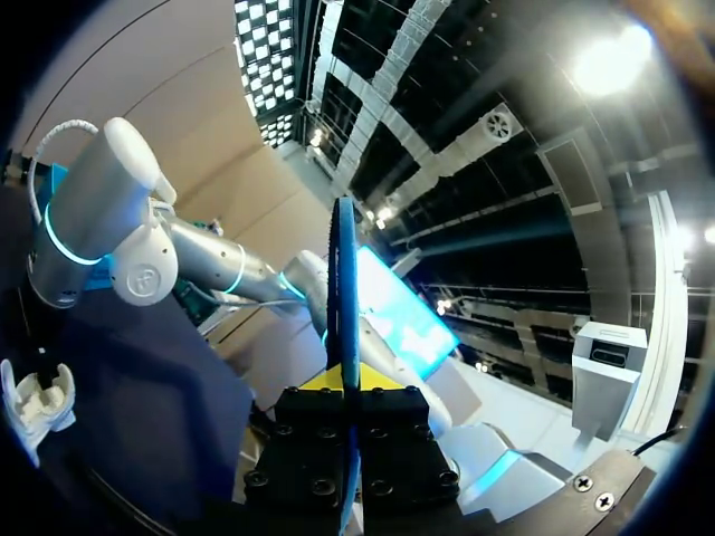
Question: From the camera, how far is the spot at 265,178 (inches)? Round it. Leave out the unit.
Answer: 91

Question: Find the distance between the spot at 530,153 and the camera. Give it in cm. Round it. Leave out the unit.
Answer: 267

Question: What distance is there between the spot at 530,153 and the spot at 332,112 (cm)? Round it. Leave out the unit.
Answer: 508

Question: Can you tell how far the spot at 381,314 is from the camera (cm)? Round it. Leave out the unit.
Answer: 163

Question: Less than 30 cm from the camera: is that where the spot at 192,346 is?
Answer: Nope

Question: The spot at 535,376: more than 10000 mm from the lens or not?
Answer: Nope

